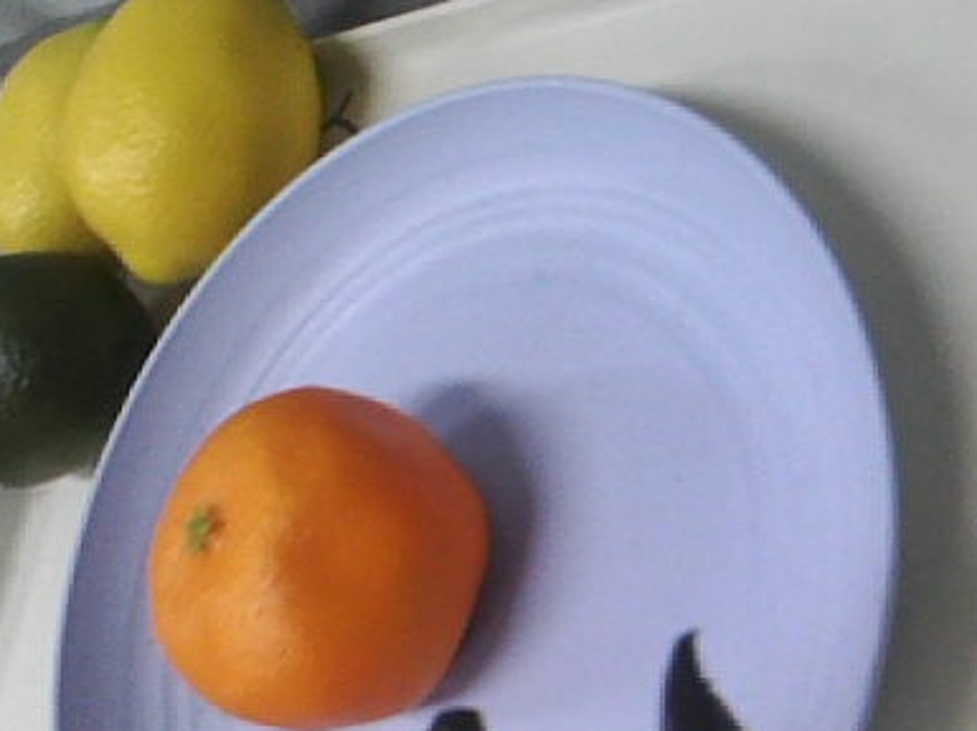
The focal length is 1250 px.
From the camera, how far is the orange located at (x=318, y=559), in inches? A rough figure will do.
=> 9 inches
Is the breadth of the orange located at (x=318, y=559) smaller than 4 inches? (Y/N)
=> Y
